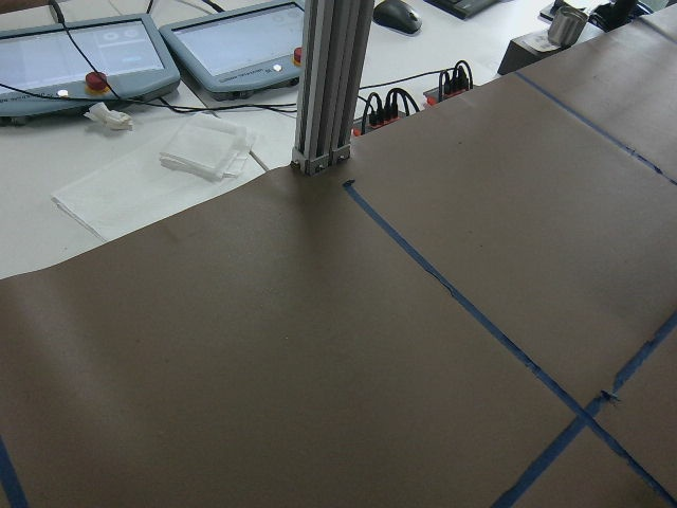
- Which one is more distant from the lens: the surface at (332, 328) or the surface at (97, 389)?
- The surface at (332, 328) is farther.
- In this image, is the surface at (165, 434) over 60 centimeters away from the camera?
- Nope.
- The surface at (559, 108) is how far from the camera?
- Close to 74.1 centimeters.
